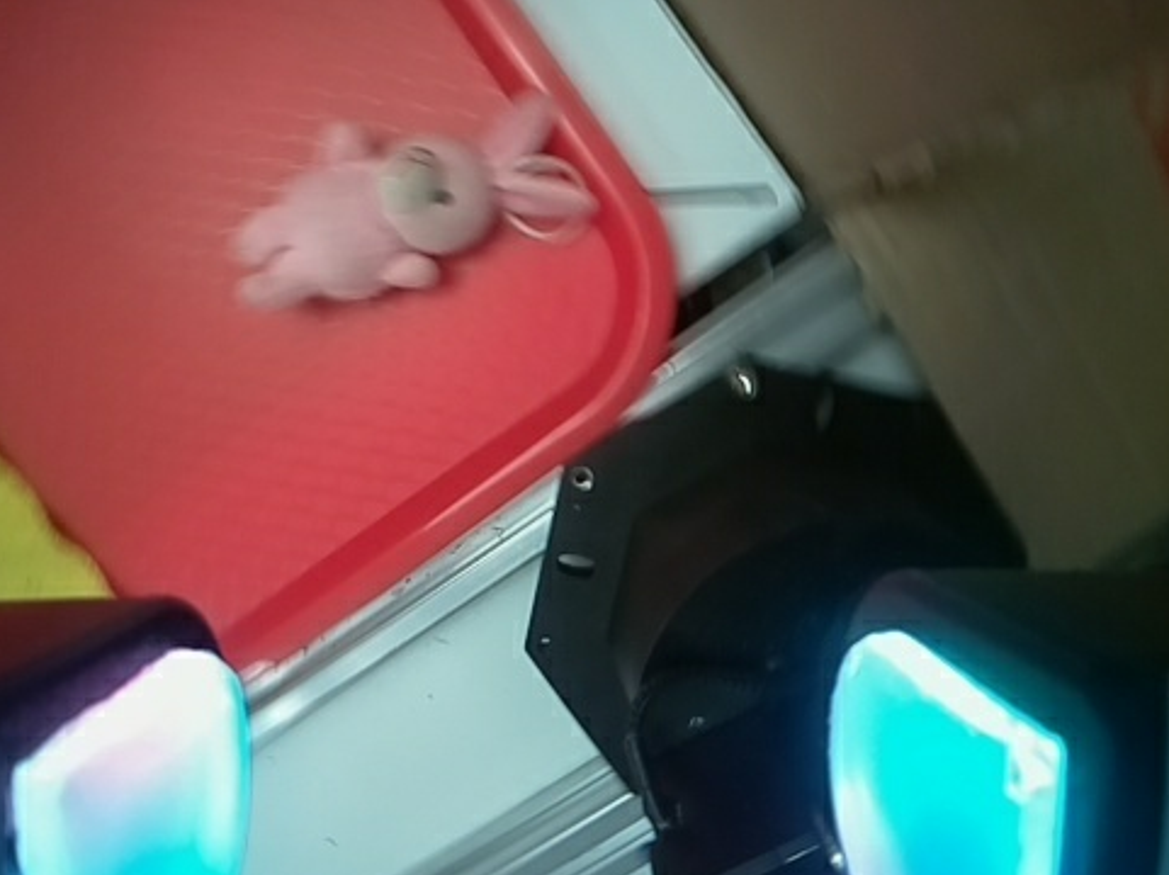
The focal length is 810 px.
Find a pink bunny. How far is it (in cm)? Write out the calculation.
Position in the image: (365, 224)
Endpoints: (239, 229), (575, 176)
Size in pixels = √((575 - 239)² + (229 - 176)²) = 340 px
True size ≈ 10.7 cm
Depth = focal length × true size / size in pixels = 810 × 10.7 / 340 = 25.5 cm
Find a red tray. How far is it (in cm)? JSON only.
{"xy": [95, 13], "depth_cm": 26.7}
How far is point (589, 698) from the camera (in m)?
0.267
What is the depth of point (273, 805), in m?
0.292
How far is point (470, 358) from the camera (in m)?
0.271
